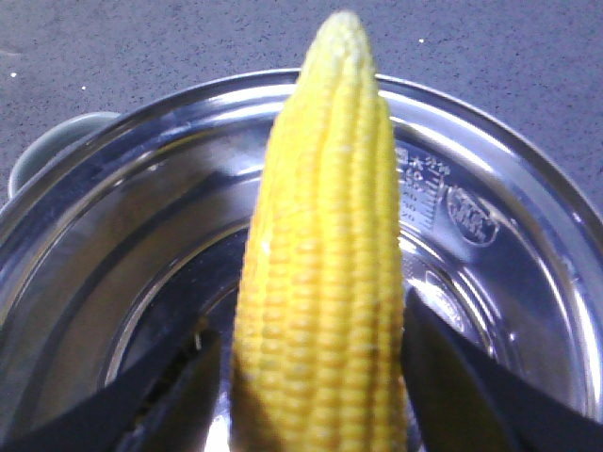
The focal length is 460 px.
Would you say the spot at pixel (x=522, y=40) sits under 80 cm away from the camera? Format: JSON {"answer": true}
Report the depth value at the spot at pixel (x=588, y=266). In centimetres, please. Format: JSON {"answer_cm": 14.7}
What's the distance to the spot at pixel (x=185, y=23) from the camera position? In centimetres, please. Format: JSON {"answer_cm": 48.7}
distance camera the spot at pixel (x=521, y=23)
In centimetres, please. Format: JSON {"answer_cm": 42.0}
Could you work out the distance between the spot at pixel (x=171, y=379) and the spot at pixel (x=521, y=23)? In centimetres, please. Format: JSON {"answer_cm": 45.1}
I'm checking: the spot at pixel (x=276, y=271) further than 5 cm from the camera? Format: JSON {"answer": true}
